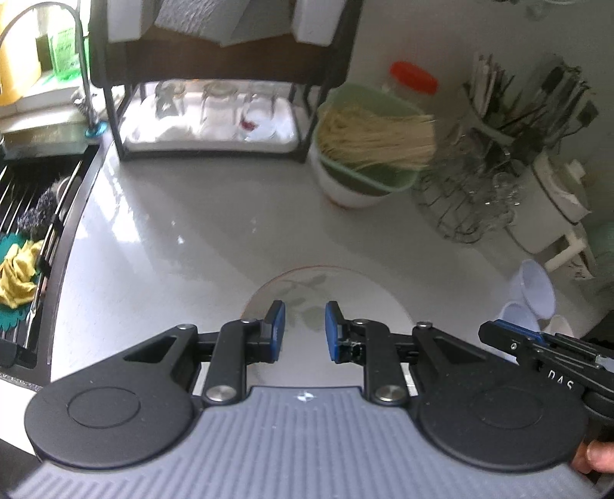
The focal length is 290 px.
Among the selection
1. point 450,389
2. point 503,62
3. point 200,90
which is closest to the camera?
point 450,389

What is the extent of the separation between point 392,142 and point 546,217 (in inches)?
15.59

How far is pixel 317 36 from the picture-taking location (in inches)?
10.84

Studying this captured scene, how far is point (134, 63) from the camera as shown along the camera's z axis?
0.275 m

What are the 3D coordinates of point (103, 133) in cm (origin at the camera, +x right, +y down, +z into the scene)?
(-34.1, -19.0, 36.0)

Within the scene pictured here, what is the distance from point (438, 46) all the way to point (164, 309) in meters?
0.605

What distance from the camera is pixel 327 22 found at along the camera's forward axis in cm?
25.8

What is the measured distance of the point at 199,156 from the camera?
386mm

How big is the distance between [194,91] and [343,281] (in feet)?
1.099

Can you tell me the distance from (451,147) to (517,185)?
130 mm

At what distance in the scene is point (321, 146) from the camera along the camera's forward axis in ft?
1.132

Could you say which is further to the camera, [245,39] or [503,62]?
[503,62]

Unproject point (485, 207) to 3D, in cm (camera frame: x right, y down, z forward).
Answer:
(28.1, -6.7, 40.9)

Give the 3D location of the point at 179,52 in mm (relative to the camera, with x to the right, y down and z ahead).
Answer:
(-169, -251, 282)

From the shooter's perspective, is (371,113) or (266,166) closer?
(371,113)

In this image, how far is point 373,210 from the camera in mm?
431

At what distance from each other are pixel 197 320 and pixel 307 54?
0.352m

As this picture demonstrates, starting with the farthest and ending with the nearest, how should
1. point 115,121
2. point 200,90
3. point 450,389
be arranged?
point 200,90 > point 115,121 > point 450,389

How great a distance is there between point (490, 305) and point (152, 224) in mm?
509

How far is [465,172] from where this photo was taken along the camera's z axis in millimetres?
463

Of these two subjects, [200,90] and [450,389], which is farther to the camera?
[200,90]

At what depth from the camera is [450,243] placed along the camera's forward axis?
0.448 meters

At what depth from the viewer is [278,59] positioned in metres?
0.329
